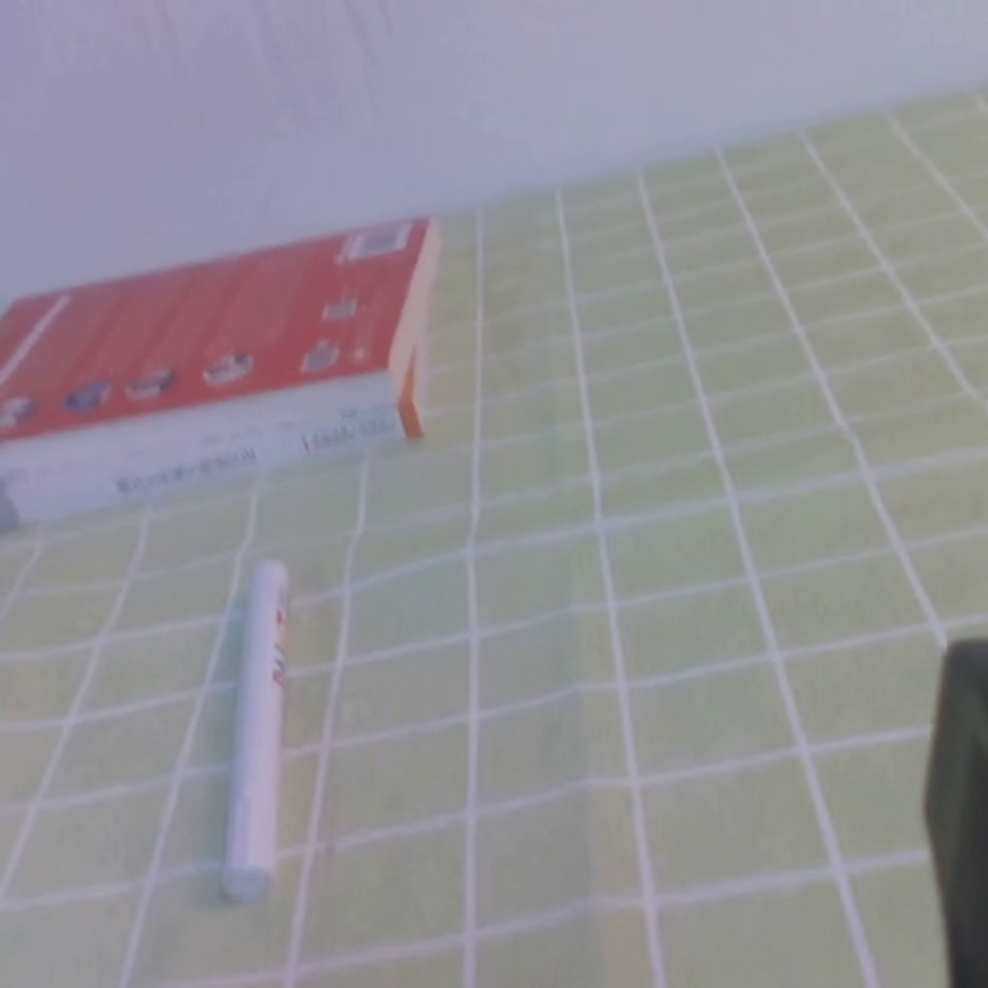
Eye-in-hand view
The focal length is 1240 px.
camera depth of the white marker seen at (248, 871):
13.8 inches
